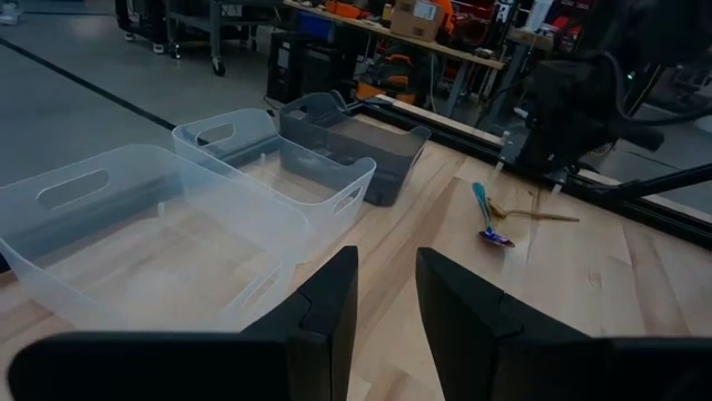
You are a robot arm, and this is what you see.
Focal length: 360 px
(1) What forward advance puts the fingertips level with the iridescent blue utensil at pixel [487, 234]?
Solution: 32.5 centimetres
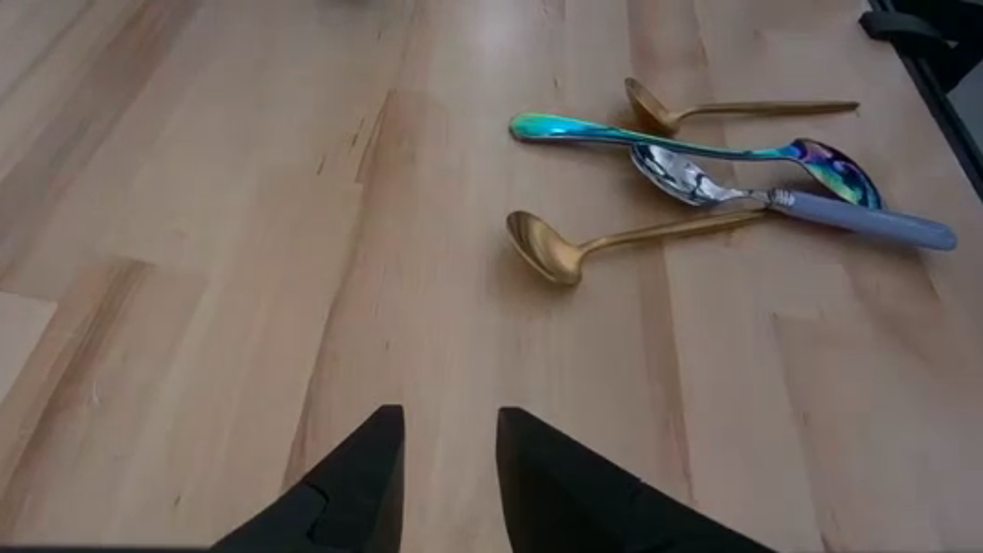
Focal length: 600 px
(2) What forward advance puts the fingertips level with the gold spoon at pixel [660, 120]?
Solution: 23.5 centimetres
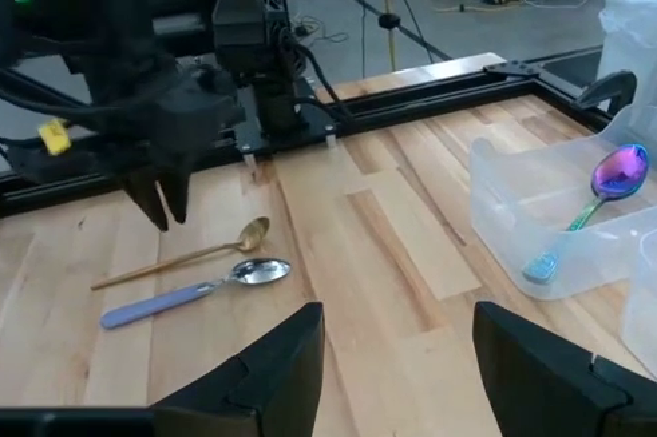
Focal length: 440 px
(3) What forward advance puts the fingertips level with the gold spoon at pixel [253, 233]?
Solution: 30.2 centimetres
